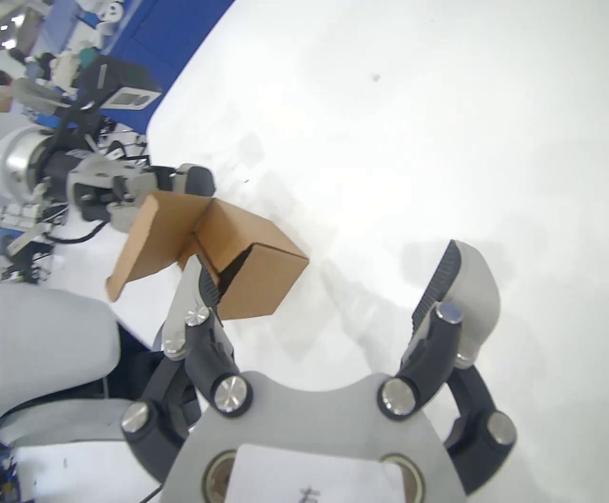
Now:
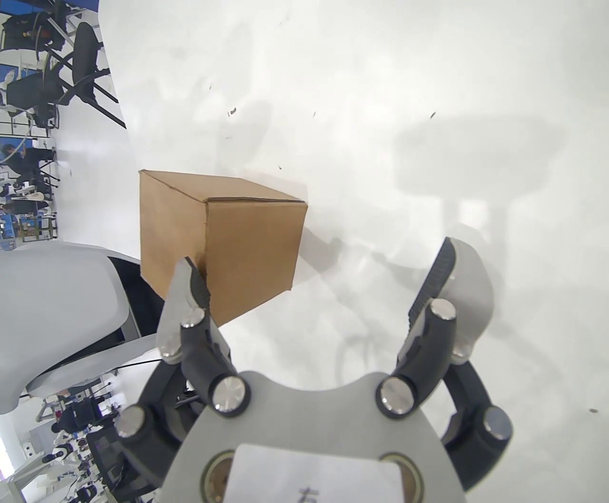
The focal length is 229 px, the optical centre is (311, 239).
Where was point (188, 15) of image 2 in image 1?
[218, 135]
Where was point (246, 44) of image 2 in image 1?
[254, 147]
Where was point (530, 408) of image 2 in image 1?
hidden
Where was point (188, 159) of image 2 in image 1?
hidden
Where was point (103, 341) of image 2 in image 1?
[86, 389]
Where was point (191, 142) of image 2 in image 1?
hidden
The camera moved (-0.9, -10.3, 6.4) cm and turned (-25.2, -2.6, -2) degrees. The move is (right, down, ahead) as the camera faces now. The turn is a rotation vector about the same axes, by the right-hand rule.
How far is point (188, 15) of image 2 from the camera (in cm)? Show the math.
Same point in image 1: (218, 135)
Lens distortion: too large to triangulate
Estimated depth ~ 21.3 cm
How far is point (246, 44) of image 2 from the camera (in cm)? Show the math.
Same point in image 1: (254, 147)
Lens distortion: too large to triangulate
Estimated depth ~ 17.7 cm
